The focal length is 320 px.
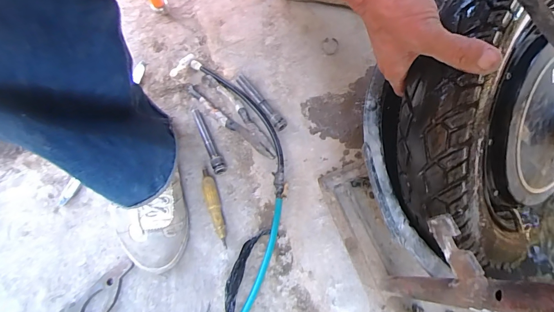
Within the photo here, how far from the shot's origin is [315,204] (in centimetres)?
53.3

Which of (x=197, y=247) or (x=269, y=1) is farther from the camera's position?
(x=269, y=1)

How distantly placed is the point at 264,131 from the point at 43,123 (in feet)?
1.292

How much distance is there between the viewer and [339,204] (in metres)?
0.525

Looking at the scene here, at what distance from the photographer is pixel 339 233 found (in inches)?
20.44

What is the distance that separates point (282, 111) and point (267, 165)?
4.19 inches

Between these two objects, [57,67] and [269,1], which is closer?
[57,67]

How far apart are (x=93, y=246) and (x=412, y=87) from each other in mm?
513

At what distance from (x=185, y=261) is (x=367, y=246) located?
283mm

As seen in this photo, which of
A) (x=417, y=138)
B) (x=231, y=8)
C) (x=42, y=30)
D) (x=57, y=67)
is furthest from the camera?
(x=231, y=8)

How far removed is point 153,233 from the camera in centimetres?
49.1

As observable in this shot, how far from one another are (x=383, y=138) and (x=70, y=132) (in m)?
0.319

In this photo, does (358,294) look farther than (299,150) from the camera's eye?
No

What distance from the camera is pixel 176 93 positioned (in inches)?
24.40

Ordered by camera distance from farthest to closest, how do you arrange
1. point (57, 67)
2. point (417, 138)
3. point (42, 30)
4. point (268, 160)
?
point (268, 160) > point (417, 138) > point (57, 67) > point (42, 30)

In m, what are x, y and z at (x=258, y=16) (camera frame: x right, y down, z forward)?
(-0.038, -0.287, 0.667)

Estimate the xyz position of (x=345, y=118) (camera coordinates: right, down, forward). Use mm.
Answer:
(122, -67, 582)

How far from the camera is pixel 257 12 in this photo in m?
0.671

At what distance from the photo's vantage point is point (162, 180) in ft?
1.154

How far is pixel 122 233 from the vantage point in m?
0.504

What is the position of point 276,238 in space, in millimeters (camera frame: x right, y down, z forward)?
(-1, 133, 522)

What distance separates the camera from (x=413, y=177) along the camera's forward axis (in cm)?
32.7

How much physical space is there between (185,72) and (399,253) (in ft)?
1.655
